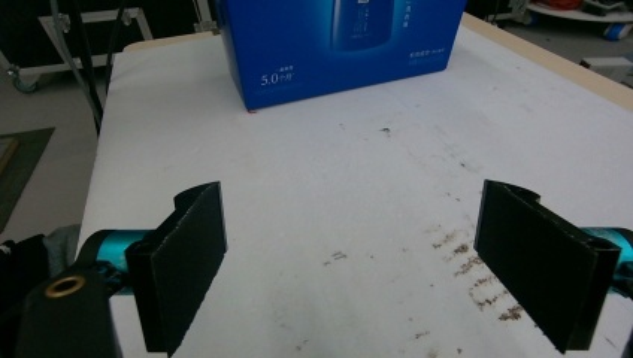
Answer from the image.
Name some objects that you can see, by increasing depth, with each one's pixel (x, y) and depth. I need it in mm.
1. blue cardboard box: [279, 51], 304 mm
2. dark green mat: [17, 173], 1275 mm
3. metal caster wheel: [23, 87], 1713 mm
4. metal caster wheel: [615, 32], 2140 mm

